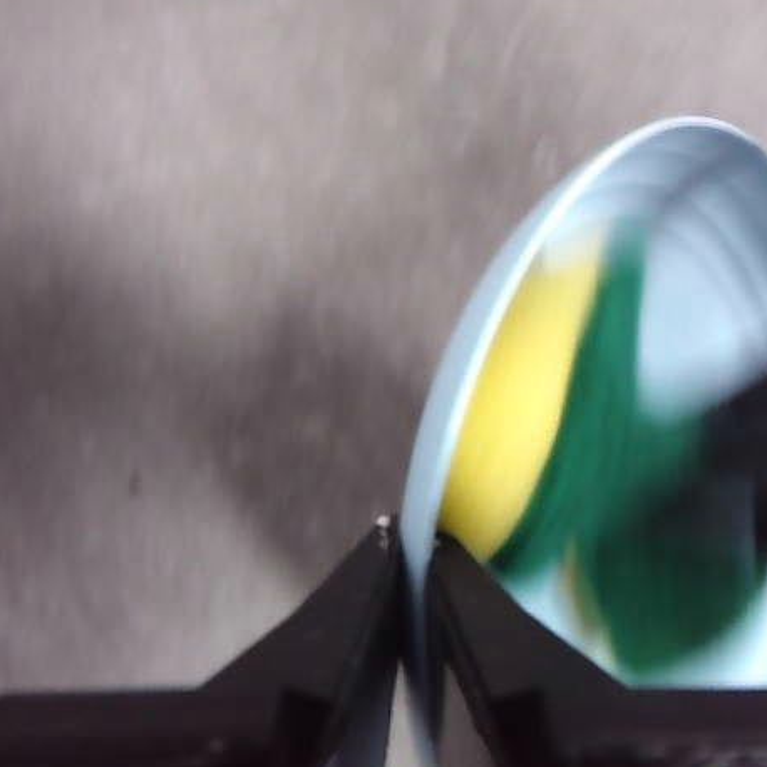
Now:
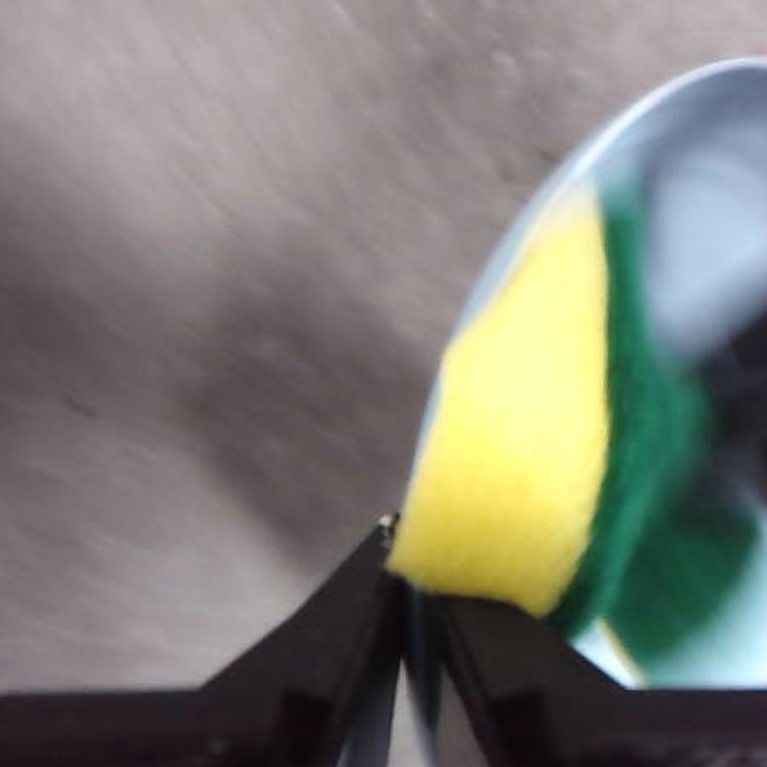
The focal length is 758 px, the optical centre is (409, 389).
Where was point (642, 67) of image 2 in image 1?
hidden
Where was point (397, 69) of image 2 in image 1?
[408, 173]
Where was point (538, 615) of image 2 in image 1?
on the gripper
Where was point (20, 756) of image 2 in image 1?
on the gripper
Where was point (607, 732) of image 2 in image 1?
on the gripper
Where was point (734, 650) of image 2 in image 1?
hidden
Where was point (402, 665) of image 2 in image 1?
on the gripper
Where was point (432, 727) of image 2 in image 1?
on the gripper
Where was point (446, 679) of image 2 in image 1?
on the gripper
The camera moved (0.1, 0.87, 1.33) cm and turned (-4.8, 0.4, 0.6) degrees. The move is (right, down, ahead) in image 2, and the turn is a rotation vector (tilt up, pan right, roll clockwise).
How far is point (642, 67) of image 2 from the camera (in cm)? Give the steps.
Match in image 1: hidden, so can't triangulate
Depth by eye ≈ 37.2 cm
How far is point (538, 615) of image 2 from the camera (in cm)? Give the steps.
Match in image 1: it moves with the camera, so can't triangulate
Depth by eye ≈ 9.9 cm
